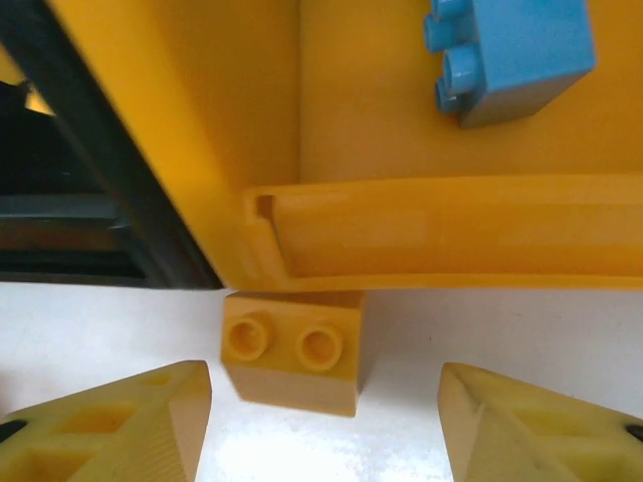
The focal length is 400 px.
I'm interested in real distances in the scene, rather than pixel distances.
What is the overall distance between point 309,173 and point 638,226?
74mm

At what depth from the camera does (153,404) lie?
70 mm

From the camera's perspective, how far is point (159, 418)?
68mm

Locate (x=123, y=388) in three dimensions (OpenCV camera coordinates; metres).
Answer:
(-0.038, 0.029, 0.076)

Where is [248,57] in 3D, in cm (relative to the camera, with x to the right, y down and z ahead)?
(-1.3, -3.4, 7.3)

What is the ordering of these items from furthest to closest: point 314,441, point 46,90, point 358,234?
point 314,441, point 358,234, point 46,90

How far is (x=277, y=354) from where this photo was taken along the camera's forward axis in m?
0.087

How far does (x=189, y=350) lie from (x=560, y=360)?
0.106 metres

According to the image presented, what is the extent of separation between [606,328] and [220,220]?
0.101 metres

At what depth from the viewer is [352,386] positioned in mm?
86

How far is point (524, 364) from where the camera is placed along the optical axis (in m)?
0.105

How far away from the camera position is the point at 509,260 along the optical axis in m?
0.071

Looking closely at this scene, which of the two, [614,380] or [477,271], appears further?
[614,380]

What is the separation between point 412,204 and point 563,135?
60 millimetres

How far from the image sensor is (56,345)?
0.429 feet

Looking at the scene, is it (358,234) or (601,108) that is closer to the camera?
(358,234)

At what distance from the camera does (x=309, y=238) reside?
0.072m
